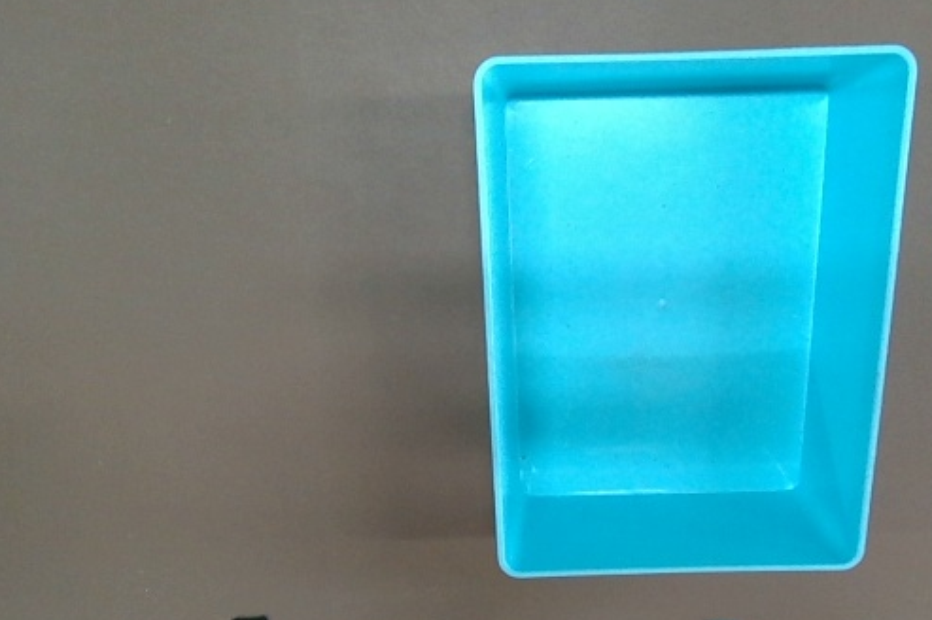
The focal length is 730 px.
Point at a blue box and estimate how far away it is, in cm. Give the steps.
Position in the image: (872, 316)
Edges: (693, 53), (709, 571)
Span in the image = sqrt((709 - 693)**2 + (571 - 53)**2) = 518 px
Real span ~ 31.9 cm
Distance from the camera = focal length * real span / span in the image = 730 * 31.9 / 518 = 45.0 cm
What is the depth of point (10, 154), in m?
0.506
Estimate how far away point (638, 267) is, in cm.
52.3
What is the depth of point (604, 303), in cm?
53.2
